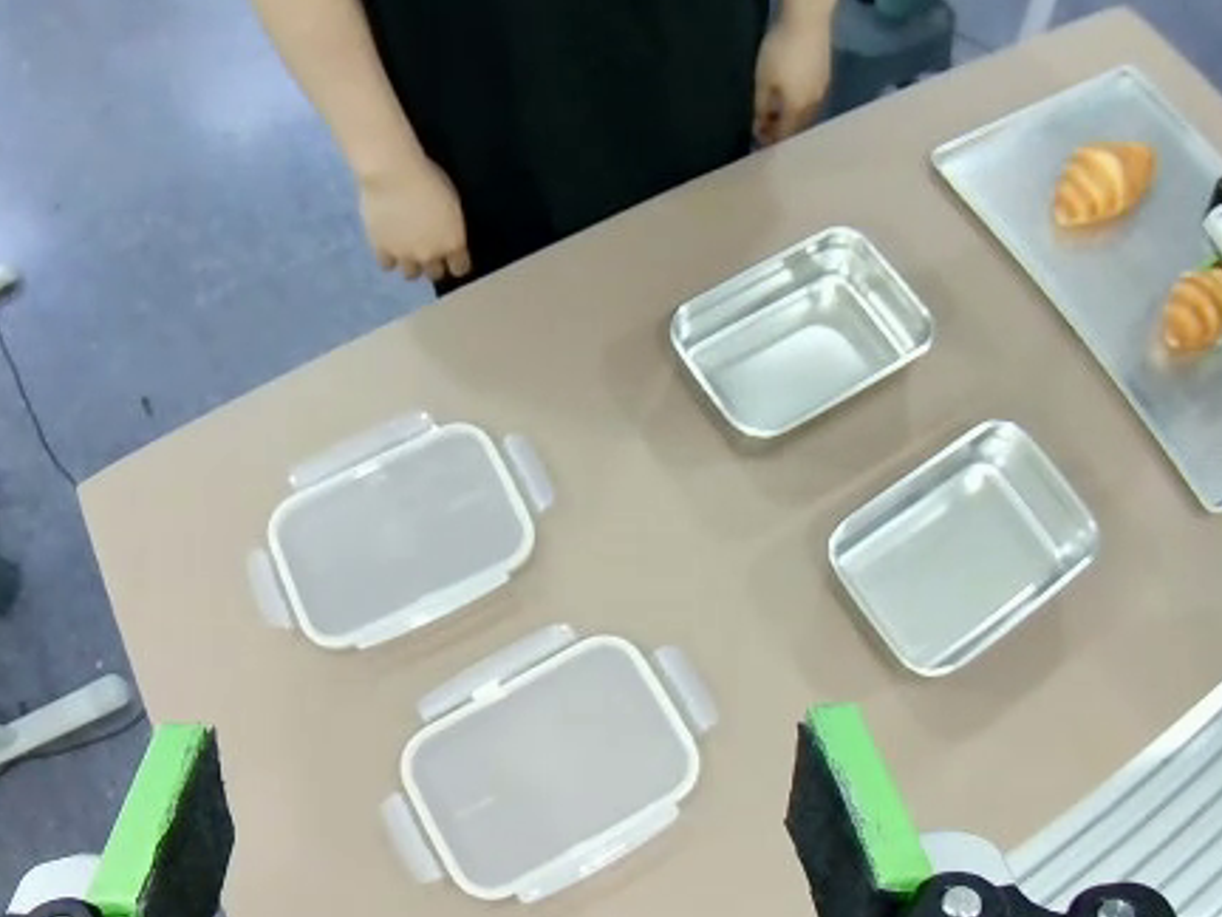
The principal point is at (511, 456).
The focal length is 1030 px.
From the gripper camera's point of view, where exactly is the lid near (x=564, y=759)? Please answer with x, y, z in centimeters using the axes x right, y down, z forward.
3.6, 20.8, 68.4
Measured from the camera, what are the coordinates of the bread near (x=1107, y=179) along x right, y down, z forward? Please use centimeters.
52.9, -24.6, 78.3
